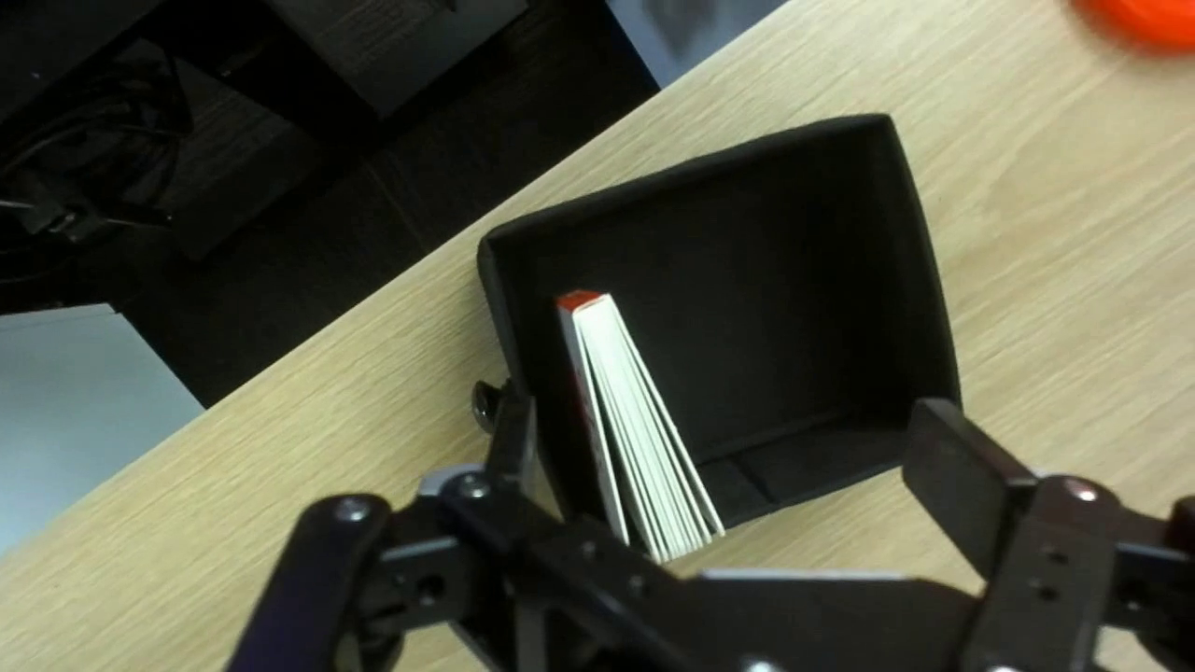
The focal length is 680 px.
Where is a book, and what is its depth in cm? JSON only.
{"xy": [657, 505], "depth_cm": 22.4}
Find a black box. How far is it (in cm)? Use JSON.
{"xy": [757, 250], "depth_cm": 32.3}
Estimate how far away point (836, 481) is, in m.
0.276
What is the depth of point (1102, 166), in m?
0.337
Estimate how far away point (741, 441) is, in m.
0.330
